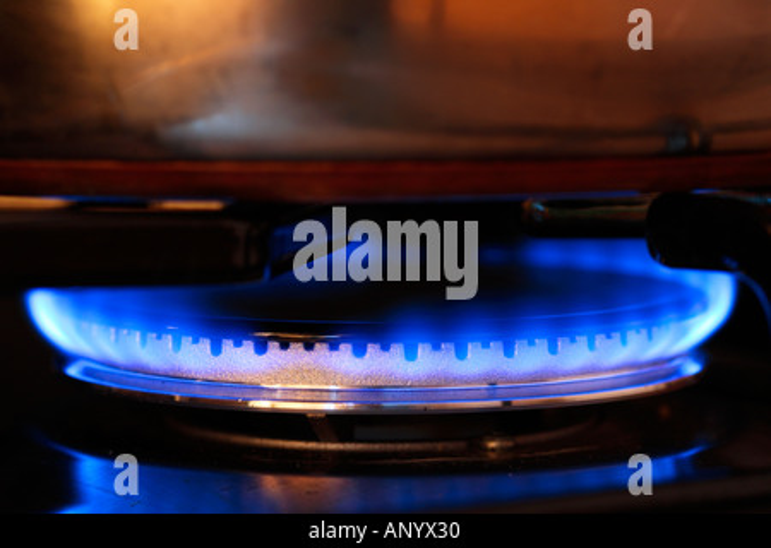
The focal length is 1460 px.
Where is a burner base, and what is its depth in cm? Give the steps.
Position in the image: (393, 398)
Edges: (74, 377), (701, 367)
Size in pixels = sqrt((701 - 74)^2 + (377 - 367)^2) = 627 px
Real size: about 9.3 cm
Depth = focal length * real size / size in pixels = 1460 * 9.3 / 627 = 21.7 cm
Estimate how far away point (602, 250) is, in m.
0.29
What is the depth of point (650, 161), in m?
0.19
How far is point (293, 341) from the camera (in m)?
0.21
